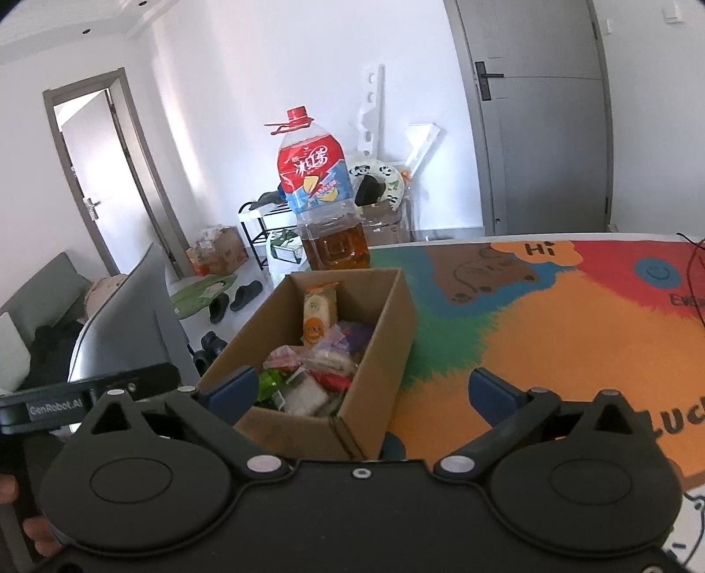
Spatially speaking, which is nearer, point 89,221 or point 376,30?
point 376,30

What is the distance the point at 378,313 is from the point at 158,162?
277.1 centimetres

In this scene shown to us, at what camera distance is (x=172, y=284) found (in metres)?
2.757

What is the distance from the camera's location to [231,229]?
257.2 centimetres

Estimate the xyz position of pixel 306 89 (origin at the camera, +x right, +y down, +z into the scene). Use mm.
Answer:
(-345, -1263, 1772)

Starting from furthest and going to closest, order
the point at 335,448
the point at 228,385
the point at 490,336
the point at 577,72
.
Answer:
1. the point at 577,72
2. the point at 490,336
3. the point at 335,448
4. the point at 228,385

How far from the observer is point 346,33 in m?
1.498

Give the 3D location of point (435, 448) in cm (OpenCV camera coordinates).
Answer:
(7.0, 14.9, 28.1)

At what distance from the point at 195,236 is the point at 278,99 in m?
1.474

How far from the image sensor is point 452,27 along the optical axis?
1327mm

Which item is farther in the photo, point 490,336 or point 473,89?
point 473,89

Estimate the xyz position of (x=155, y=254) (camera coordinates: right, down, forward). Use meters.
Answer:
(-0.422, -0.074, 0.576)

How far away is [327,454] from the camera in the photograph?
241mm

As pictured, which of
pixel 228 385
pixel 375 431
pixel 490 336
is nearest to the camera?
pixel 228 385

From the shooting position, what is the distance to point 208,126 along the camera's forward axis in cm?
210.2

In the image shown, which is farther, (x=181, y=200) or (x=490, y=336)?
(x=181, y=200)

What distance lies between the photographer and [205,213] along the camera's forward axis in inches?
102.85

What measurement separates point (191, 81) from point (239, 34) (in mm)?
574

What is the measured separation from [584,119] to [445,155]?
908mm

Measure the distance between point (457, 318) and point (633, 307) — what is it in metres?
0.262

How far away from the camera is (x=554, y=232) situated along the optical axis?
1.858 meters

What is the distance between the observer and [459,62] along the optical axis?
4.746 feet

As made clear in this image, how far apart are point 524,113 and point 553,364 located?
1758 millimetres
